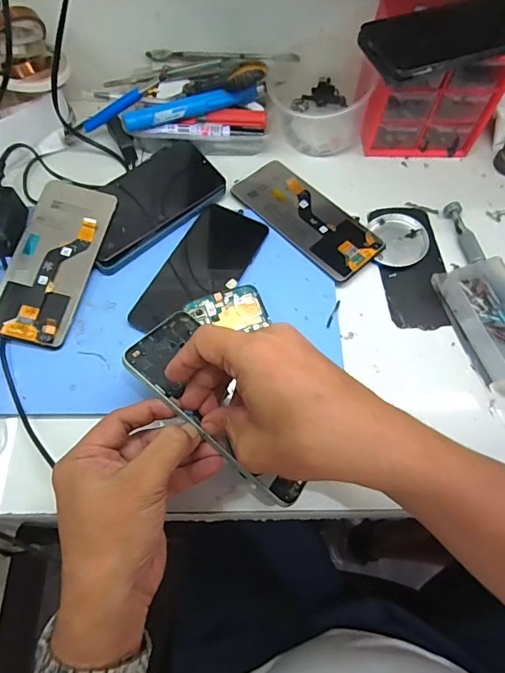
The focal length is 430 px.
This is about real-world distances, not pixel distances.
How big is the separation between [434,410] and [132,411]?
0.262 meters

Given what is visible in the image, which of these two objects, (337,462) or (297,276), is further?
(297,276)

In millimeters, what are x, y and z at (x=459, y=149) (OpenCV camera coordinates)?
(248, -224, 519)

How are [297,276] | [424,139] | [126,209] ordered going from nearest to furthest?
[297,276]
[424,139]
[126,209]

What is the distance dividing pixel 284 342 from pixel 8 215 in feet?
1.070

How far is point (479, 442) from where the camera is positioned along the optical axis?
376mm

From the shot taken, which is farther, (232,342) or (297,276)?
(297,276)

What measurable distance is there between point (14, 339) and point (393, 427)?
325 mm

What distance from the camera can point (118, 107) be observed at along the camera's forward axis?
47.9 cm

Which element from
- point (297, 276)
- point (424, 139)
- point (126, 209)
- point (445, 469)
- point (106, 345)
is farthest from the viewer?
point (126, 209)

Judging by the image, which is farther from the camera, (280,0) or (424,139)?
(424,139)

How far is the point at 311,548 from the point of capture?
539 mm

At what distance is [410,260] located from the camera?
0.448 meters

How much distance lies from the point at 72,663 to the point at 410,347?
13.61 inches

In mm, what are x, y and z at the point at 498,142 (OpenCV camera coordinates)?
(299, -236, 528)

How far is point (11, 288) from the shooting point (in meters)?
0.393

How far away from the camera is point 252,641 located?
16.93 inches

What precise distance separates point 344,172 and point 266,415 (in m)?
0.375

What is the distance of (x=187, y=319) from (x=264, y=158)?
9.60 inches

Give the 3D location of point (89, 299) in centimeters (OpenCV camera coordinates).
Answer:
(-15.4, -3.5, 40.8)

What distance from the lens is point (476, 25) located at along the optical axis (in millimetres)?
450

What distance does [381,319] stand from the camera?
42.1cm

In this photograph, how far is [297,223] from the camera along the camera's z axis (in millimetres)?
459
